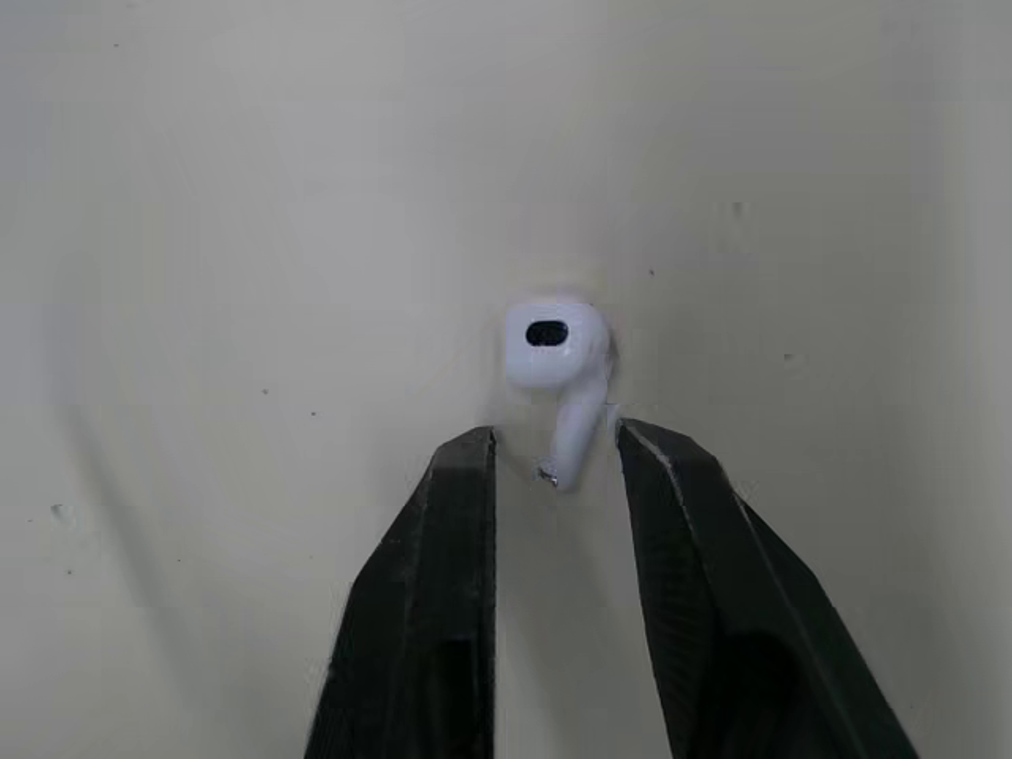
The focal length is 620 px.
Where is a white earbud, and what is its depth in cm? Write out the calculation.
Location: (557, 339)
Edge pixels: (558, 301), (558, 487)
Span in pixels = 487 − 301 = 186 px
Real span ≈ 3.1 cm
Depth = focal length × real span / span in pixels = 620 × 3.1 / 186 = 10.3 cm
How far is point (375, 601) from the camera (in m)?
0.07
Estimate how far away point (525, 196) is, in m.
0.10
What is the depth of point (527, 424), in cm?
10.3
